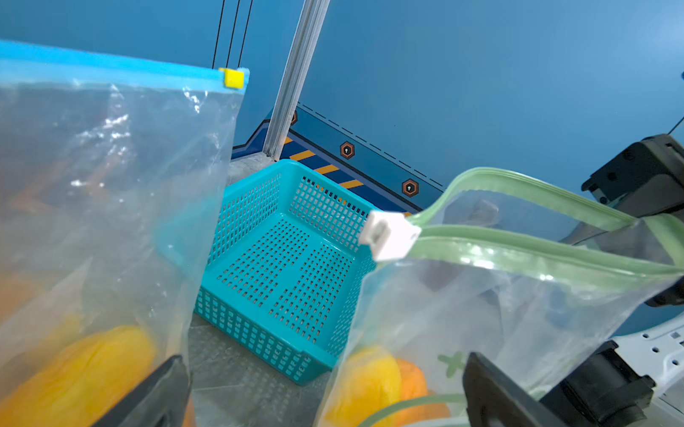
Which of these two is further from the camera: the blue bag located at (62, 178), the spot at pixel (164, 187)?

the spot at pixel (164, 187)

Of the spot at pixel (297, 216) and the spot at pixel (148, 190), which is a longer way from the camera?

the spot at pixel (297, 216)

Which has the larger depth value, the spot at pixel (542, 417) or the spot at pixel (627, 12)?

the spot at pixel (627, 12)

